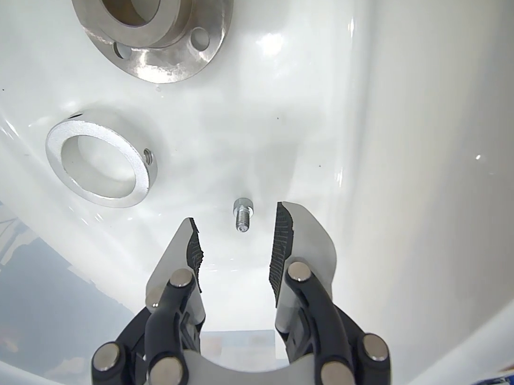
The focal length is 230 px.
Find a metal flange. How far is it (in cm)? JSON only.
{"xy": [160, 32], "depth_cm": 6.5}
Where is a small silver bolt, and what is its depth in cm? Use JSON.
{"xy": [244, 206], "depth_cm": 13.4}
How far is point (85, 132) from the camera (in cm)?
9.9
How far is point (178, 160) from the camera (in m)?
0.121
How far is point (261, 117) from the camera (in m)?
0.104
